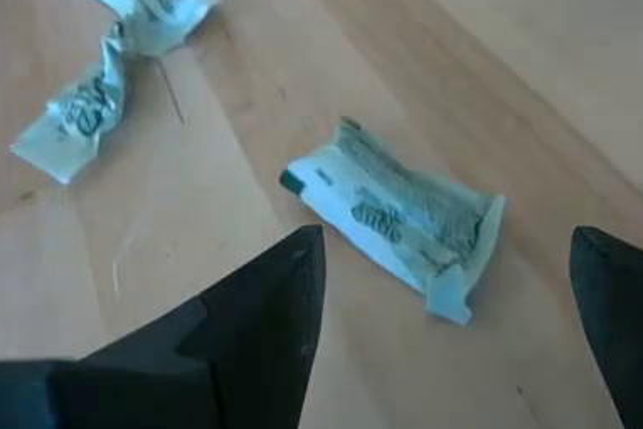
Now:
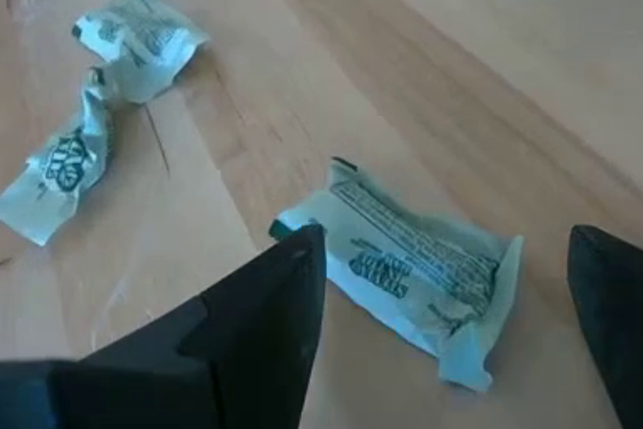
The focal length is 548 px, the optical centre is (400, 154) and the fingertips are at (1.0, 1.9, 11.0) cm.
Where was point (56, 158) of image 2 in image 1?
[76, 104]
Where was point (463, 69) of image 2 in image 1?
[462, 47]
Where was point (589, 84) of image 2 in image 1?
[575, 68]
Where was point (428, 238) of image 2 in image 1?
[421, 192]
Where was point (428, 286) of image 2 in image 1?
[419, 234]
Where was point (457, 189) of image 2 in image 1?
[449, 153]
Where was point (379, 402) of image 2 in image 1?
[373, 330]
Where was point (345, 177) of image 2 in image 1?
[349, 134]
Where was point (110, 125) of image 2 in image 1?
[126, 76]
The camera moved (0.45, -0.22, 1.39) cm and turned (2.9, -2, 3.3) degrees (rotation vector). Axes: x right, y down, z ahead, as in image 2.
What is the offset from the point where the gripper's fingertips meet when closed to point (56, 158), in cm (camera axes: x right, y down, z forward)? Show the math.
In image 1: (76, 104)
Lens distortion: small
With the camera's turn undone = (76, 104) rotated by (-2.9, 2, -3.3) degrees = (101, 150)
Parallax in x = 101 − 56 = 45 px
Pixels from centre = 101 − 400 = -299 px
Depth = (focal length × move right − pixels from centre × move ahead) ÷ parallax = (548 × 0.45 − (-299) × 1.39) ÷ 45 = (246.6 − (-415.61)) ÷ 45 = 662.21 ÷ 45 = 14.7 cm
Right of the camera = (x − centre x) × depth ÷ focal length = (56 − 400) × 14.7 ÷ 548 = -9.2 cm
Down from the camera = (y − centre y) × depth ÷ focal length = (158 − 154) × 14.7 ÷ 548 = 0.1 cm
Offset = (right, down, depth) − fingertips = (-9.2, 0.1, 14.7) − (1.0, 1.9, 11.0) = (-10.2, -1.8, 3.7) cm
Between the fingers? no
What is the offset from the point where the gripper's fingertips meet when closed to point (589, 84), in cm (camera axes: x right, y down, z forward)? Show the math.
In image 1: (575, 68)
Lens distortion: small
With the camera's turn undone = (575, 68) rotated by (-2.9, 2, -3.3) degrees = (590, 85)
Parallax in x = 590 − 589 = 1 px, too small to triangulate
Depth by eye ≈ 13.9 cm
Right of the camera = (x − centre x) × depth ÷ focal length = (589 − 400) × 13.9 ÷ 548 = 4.8 cm
Down from the camera = (y − centre y) × depth ÷ focal length = (84 − 154) × 13.9 ÷ 548 = -1.8 cm
Offset = (right, down, depth) − fingertips = (4.8, -1.8, 13.9) − (1.0, 1.9, 11.0) = (3.8, -3.7, 2.9) cm
Between the fingers? no
